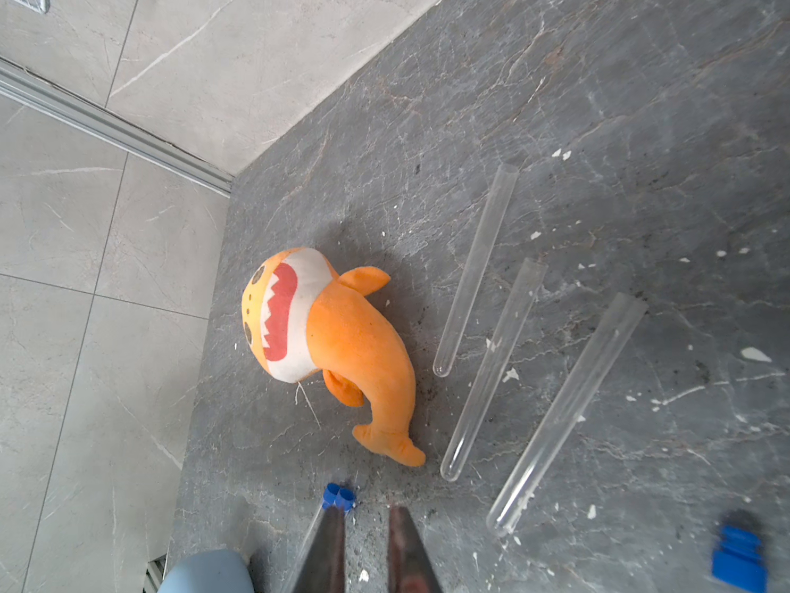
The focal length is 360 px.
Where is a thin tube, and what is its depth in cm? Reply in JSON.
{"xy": [502, 188], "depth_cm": 26.1}
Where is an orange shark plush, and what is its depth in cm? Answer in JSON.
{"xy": [311, 323], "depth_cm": 29.0}
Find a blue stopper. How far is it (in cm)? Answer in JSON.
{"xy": [740, 569], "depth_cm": 14.3}
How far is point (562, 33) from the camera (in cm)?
25.2
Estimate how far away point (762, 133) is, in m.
0.17
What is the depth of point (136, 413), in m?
0.65
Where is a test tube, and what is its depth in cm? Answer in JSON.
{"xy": [626, 310], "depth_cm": 19.4}
